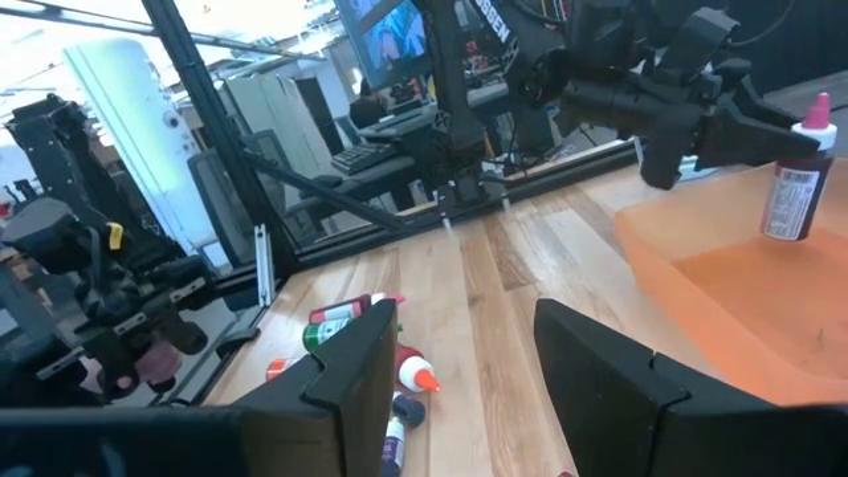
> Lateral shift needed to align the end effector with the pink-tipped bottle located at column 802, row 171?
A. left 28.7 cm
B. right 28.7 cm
B
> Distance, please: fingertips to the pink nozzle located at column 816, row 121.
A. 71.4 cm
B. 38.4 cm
B
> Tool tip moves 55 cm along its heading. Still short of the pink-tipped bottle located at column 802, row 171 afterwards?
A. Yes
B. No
B
